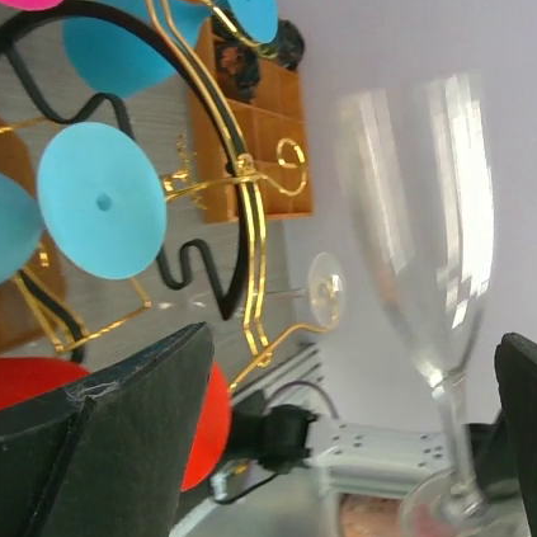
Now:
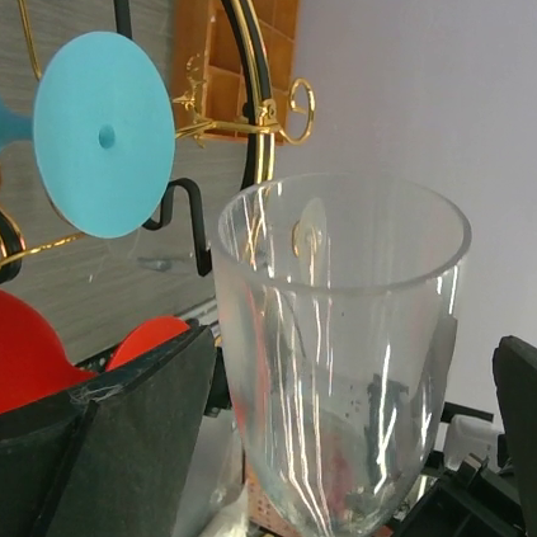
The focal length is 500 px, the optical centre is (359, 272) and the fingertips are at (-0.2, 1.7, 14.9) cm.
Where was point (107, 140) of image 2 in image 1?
[104, 204]
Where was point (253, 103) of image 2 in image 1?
[231, 160]
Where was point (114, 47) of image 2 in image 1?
[98, 133]
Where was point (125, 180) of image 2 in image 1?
[124, 233]
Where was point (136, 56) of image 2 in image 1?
[118, 138]
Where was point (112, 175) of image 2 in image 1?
[112, 229]
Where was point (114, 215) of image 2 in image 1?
[119, 260]
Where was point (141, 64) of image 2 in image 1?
[124, 143]
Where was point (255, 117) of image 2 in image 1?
[235, 170]
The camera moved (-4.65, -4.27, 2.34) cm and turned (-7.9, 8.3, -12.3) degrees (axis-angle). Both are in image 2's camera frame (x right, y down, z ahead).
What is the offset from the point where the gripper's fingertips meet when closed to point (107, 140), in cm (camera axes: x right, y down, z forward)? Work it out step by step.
Same point in image 1: (104, 204)
Lens distortion: small
Without the rotation = (104, 204) rotated by (7.9, -8.3, 12.3) degrees = (25, 54)
Shift in y = 54 - 140 = -86 px
Pixels from centre = 54 - 272 = -218 px
Depth = (focal length * move down - pixels from centre * move ahead) / shift = (500 * (-4.27) - (-218) * 2.34) / (-86) = (-2135 - (-510.12)) / (-86) = -1624.88 / (-86) = 18.9 cm
Right of the camera = (x - centre x) * depth / focal length = (107 - 359) * 18.9 / 500 = -9.5 cm
Down from the camera = (y - centre y) * depth / focal length = (140 - 272) * 18.9 / 500 = -5.0 cm
Offset = (right, down, depth) - fingertips = (-9.5, -5.0, 18.9) - (-0.2, 1.7, 14.9) = (-9.3, -6.7, 4.0) cm
If I closed now, would that point be between the fingertips? no
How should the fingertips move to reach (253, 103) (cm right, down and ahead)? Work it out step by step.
Same point in image 1: (231, 160)
Lens distortion: small
Without the rotation = (231, 160) rotated by (7.9, -8.3, 12.3) degrees = (180, 42)
Shift in x = 180 - 253 = -73 px
Pixels from centre = 180 - 359 = -179 px
Depth = (focal length * move right - pixels from centre * move ahead) / shift = (500 * (-4.65) - (-179) * 2.34) / (-73) = (-2325 - (-418.86)) / (-73) = -1906.14 / (-73) = 26.1 cm
Right of the camera = (x - centre x) * depth / focal length = (253 - 359) * 26.1 / 500 = -5.5 cm
Down from the camera = (y - centre y) * depth / focal length = (103 - 272) * 26.1 / 500 = -8.8 cm
Offset = (right, down, depth) - fingertips = (-5.5, -8.8, 26.1) - (-0.2, 1.7, 14.9) = (-5.3, -10.5, 11.2) cm
If I closed now, would that point be between the fingertips? no
